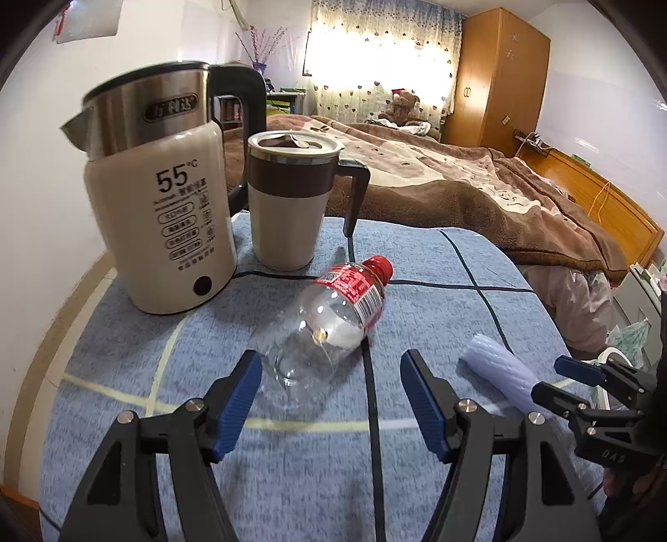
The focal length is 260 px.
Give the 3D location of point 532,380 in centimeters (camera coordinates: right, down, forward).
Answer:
(17.8, 8.3, 16.2)

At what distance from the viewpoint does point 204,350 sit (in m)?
0.189

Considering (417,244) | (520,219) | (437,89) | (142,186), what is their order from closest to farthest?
1. (142,186)
2. (417,244)
3. (520,219)
4. (437,89)

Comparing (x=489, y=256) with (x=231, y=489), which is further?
(x=489, y=256)

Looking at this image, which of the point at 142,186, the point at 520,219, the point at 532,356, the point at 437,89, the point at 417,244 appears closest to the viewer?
the point at 142,186

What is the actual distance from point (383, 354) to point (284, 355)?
97 mm

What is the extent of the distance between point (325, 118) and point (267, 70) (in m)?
1.318

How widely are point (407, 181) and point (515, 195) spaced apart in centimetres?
61.1

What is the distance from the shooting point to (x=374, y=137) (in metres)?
1.185

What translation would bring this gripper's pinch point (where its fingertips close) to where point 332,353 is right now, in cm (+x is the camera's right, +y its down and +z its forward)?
(0.2, 0.7, 2.5)

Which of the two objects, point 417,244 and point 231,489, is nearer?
point 231,489

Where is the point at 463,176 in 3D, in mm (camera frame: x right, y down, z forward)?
(581, -478, 931)

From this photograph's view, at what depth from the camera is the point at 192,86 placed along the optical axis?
12.8 centimetres

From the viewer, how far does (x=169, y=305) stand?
0.209 meters

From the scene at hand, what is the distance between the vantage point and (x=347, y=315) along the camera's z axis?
0.172 meters

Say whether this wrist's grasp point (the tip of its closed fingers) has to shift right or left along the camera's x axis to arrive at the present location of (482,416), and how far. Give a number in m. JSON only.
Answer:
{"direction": "right", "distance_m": 0.049}

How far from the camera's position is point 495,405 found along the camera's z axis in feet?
0.573

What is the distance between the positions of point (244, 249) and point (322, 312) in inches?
6.90

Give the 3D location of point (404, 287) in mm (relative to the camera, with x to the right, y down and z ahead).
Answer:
(82, 1, 275)

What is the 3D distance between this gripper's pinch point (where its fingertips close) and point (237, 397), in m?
0.058

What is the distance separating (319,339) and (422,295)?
15.9 cm

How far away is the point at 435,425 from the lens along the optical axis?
0.069m

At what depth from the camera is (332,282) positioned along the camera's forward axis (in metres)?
0.185

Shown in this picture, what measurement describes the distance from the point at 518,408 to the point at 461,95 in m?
2.663

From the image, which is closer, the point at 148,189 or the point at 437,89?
the point at 148,189

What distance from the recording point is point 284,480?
0.128 metres

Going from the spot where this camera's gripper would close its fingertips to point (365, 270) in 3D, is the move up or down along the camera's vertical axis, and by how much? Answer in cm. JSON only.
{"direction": "up", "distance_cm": 4.8}
